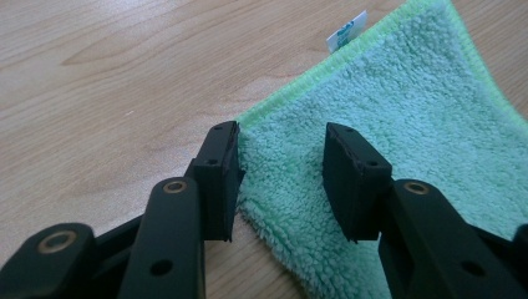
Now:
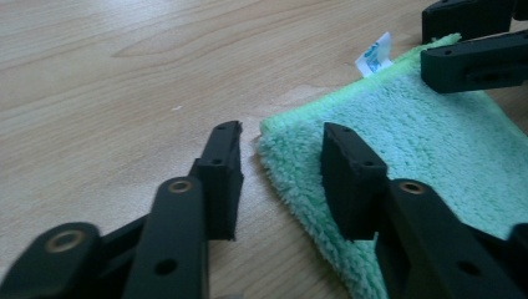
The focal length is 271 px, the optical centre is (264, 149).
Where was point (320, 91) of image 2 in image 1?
[281, 82]
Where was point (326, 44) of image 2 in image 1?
[289, 29]
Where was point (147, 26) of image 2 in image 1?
[97, 29]
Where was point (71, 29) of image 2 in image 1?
[18, 39]
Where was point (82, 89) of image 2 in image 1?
[32, 101]
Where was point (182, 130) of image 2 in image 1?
[135, 135]
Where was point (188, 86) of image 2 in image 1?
[141, 89]
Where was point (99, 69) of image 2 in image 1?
[48, 79]
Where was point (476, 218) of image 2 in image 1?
hidden
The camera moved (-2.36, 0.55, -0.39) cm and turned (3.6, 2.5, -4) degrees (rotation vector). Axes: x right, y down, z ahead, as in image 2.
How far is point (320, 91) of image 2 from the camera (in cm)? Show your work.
Match in image 1: (281, 82)
Lens distortion: small
With the camera's turn undone = (281, 82) rotated by (-3.6, -2.5, 4) degrees = (273, 101)
Parallax in x = 273 - 320 = -47 px
Pixels from centre = 273 - 264 = 9 px
Depth = (focal length * move right - pixels from centre * move ahead) / parallax = (271 * (-2.36) - 9 * (-0.39)) / (-47) = (-639.56 - (-3.51)) / (-47) = -636.05 / (-47) = 13.5 cm
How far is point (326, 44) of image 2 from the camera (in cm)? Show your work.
Match in image 1: (289, 29)
Lens distortion: small
With the camera's turn undone = (289, 29) rotated by (-3.6, -2.5, 4) degrees = (284, 51)
Parallax in x = 284 - 326 = -42 px
Pixels from centre = 284 - 264 = 20 px
Depth = (focal length * move right - pixels from centre * move ahead) / parallax = (271 * (-2.36) - 20 * (-0.39)) / (-42) = (-639.56 - (-7.8)) / (-42) = -631.76 / (-42) = 15.0 cm
